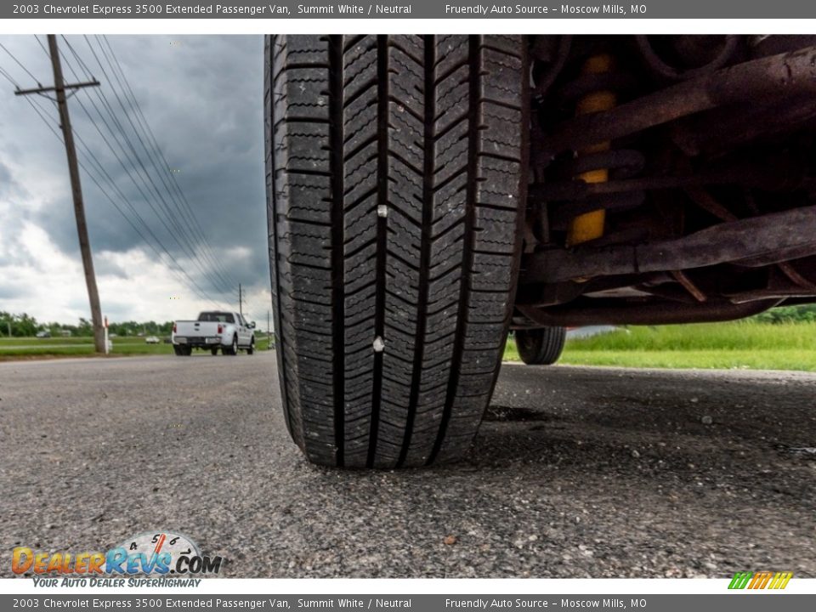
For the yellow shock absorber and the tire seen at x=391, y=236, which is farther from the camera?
yellow shock absorber
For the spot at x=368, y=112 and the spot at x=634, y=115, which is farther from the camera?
spot at x=634, y=115
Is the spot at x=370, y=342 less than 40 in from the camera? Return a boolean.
true
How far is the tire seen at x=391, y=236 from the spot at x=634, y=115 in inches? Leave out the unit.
12.5
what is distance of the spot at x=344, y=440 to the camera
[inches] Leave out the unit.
26.6
